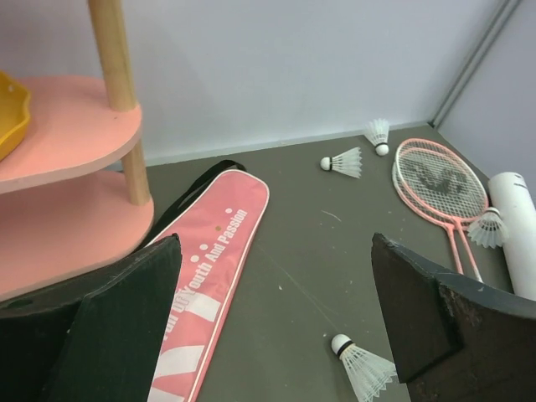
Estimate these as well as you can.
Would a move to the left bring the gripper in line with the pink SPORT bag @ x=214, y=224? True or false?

true

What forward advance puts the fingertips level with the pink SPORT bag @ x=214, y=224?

22.0 centimetres

